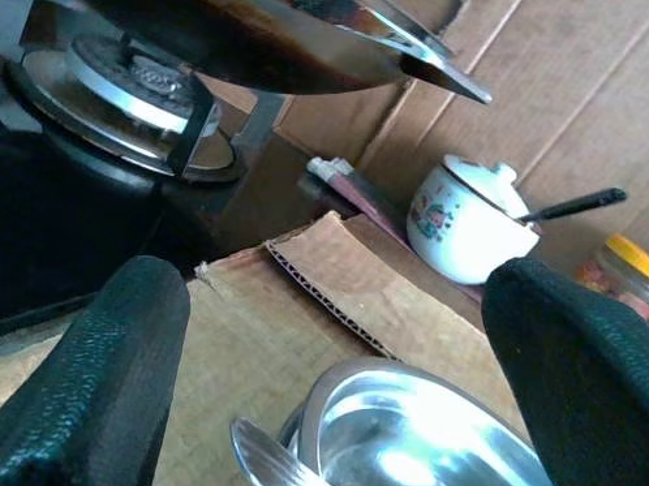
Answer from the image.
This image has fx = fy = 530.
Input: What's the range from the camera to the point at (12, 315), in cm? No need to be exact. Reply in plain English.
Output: Along the camera's viewing axis, the point at (12, 315) is 17 cm out.
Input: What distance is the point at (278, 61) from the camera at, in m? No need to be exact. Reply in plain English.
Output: The range from the camera to the point at (278, 61) is 0.28 m.
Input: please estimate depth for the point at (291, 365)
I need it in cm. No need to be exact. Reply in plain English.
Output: The distance from the camera to the point at (291, 365) is 24 cm.
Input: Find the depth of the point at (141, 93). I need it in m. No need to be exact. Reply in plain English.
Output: From where the picture was taken, the point at (141, 93) is about 0.34 m away.
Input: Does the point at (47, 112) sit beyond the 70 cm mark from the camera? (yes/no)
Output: no
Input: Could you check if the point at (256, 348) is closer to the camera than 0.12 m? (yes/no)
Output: no
